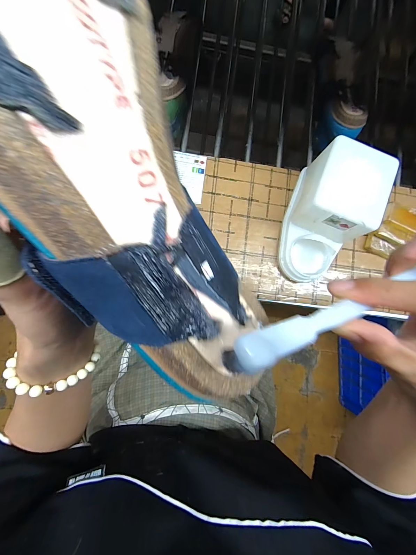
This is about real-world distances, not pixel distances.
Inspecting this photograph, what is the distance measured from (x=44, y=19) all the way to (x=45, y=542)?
25.8cm

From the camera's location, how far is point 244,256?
39.8cm

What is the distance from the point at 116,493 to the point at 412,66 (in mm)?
977

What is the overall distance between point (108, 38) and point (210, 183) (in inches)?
13.48

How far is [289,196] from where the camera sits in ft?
1.356

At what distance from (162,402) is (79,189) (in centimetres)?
35.1

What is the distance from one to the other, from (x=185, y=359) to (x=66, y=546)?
16.1cm

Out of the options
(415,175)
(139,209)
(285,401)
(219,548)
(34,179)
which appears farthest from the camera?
(285,401)

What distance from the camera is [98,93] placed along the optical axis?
0.072 metres

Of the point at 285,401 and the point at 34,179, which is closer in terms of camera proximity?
the point at 34,179

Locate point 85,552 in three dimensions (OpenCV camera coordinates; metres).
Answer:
(-0.073, 0.165, 0.141)

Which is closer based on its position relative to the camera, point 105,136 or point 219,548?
point 105,136

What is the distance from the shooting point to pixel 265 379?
1.562 feet

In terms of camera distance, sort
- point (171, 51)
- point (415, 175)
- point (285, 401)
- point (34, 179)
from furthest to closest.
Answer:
point (285, 401), point (415, 175), point (171, 51), point (34, 179)

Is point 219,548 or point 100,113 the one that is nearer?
point 100,113

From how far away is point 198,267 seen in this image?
104 millimetres

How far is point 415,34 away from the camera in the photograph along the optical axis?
0.583 meters

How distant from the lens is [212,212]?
399 mm

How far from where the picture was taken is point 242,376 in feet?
0.361

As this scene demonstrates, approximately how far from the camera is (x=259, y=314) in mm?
125

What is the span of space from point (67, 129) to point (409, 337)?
18.9cm

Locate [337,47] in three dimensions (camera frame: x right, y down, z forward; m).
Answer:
(0.241, -0.429, 0.440)

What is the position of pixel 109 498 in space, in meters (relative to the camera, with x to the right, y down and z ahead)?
(-0.070, 0.156, 0.167)
